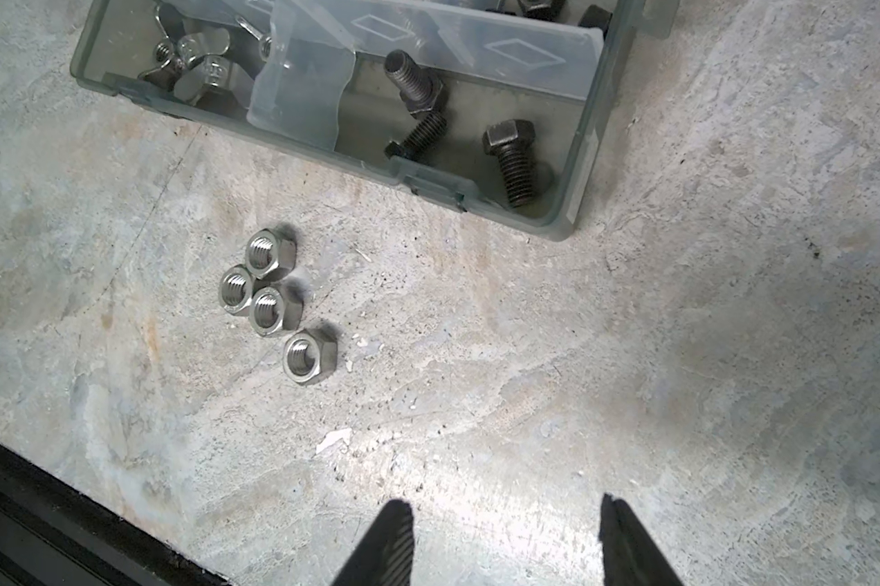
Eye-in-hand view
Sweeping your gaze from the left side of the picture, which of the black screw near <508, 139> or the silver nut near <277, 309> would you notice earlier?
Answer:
the silver nut
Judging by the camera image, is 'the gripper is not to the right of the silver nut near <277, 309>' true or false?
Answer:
false
